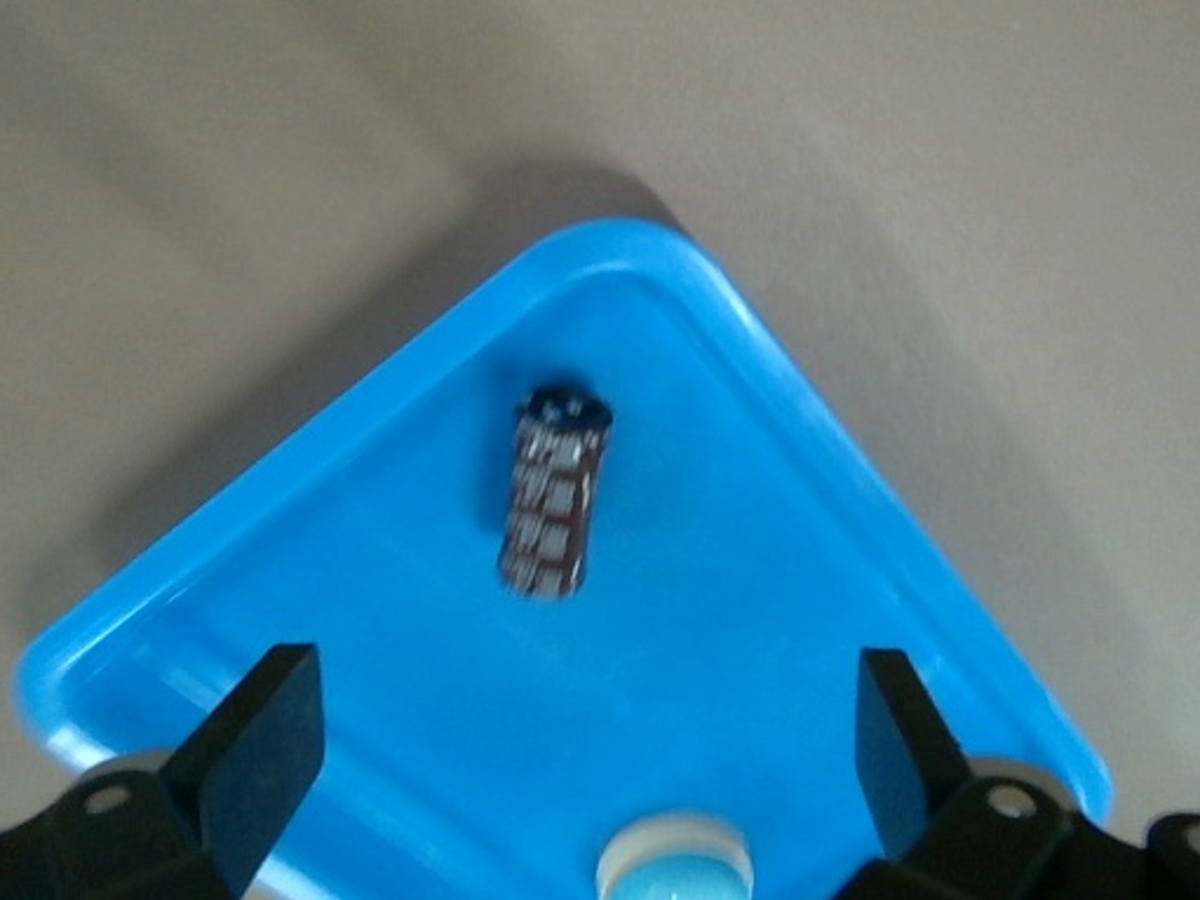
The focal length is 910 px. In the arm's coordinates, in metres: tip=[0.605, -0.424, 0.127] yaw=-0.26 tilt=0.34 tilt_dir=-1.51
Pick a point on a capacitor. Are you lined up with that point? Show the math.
Capacitor: at (553, 494)
Going straight down, the gripper lands at: (567, 425)
Error right in the picture ≈ -0.005 m
Error up in the picture ≈ -0.022 m
Picture right, in the arm's axes = (cos(yaw), sin(yaw)) = (cos(-0.26), sin(-0.26)) = (0.966, -0.257)
Picture up, in the arm's axes = (-sin(yaw), cos(yaw)) = (0.257, 0.966)
Move = error right * picture right + error up * picture up = -0.005 * (0.966, -0.257) + (-0.022) * (0.257, 0.966) = (-0.010, -0.020) m
New position = tip + move = (0.605, -0.424) + (-0.010, -0.020) = (0.595, -0.444) m
Distance to move = sqrt((-0.010)^2 + (-0.020)^2) = 0.022 m
Lined up (within 0.02 m)? 0.022 >= 0.02, so no
